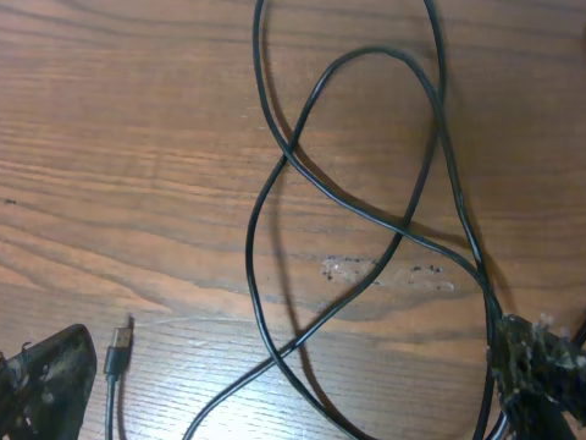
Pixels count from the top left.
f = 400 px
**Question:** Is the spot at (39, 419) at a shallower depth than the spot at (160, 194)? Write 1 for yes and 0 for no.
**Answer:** 1

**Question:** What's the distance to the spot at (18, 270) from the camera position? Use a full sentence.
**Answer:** The camera sees the spot at (18, 270) at a depth of 11.4in.

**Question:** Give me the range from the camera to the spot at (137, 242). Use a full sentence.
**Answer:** The camera is separated from the spot at (137, 242) by 11.0in.

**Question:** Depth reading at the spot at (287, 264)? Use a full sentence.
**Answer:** The distance from the camera to the spot at (287, 264) is 10.3in.

